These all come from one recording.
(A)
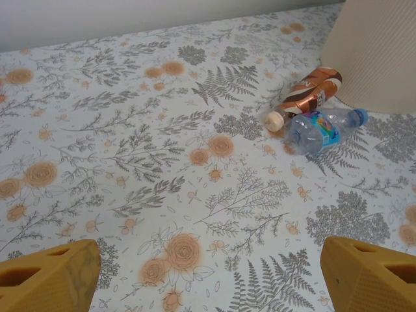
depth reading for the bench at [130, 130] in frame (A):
406mm.
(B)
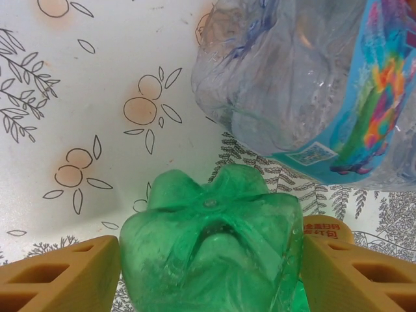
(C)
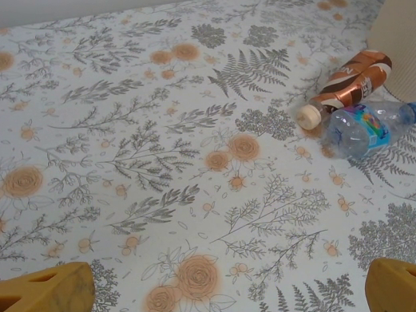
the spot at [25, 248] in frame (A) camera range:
299mm.
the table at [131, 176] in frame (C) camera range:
375mm.
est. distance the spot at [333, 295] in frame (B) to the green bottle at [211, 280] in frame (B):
34mm.
